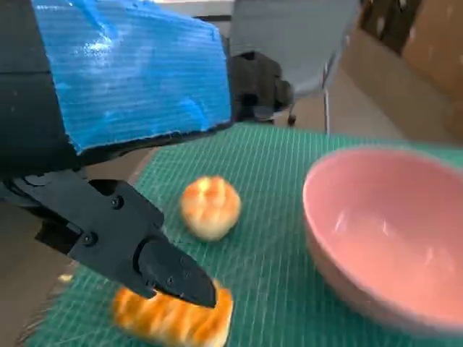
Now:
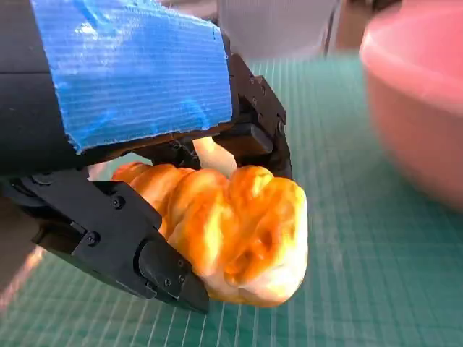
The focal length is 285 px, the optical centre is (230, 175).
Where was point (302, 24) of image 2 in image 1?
[306, 58]
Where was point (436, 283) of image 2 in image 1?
[318, 336]
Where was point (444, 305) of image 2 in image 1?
out of view
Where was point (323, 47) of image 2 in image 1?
[322, 80]
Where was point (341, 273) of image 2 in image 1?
[266, 320]
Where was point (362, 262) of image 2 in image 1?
[281, 315]
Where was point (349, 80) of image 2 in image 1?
[318, 155]
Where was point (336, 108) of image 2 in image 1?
[300, 182]
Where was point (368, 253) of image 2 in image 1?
[286, 309]
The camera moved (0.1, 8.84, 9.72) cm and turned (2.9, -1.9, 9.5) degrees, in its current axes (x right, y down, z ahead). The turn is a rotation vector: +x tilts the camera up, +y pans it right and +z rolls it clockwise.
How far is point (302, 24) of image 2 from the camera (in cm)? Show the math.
Match in image 1: (306, 58)
Lens distortion: small
With the camera's turn undone = (306, 58) rotated by (-2.9, 1.9, -9.5) degrees = (296, 62)
Parallax in y = 62 - 24 = 38 px
Pixels from centre = 62 - 175 = -113 px
Depth = (focal length · move down - pixels from centre · move ahead) / parallax = (285 · 8.84 - (-113) · 9.72) / 38 = (2519.4 - (-1098.36)) / 38 = 3617.76 / 38 = 95.2 cm
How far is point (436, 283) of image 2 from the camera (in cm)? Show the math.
Match in image 1: (318, 336)
Lens distortion: small
With the camera's turn undone = (318, 336) rotated by (-2.9, 1.9, -9.5) degrees = (359, 339)
Parallax in x = 359 - 436 = -77 px
Pixels from centre = 359 - 230 = 129 px
Depth = (focal length · move right - pixels from centre · move ahead) / parallax = (285 · 0.1 - 129 · 9.72) / (-77) = (28.5 - 1253.88) / (-77) = -1225.38 / (-77) = 15.9 cm
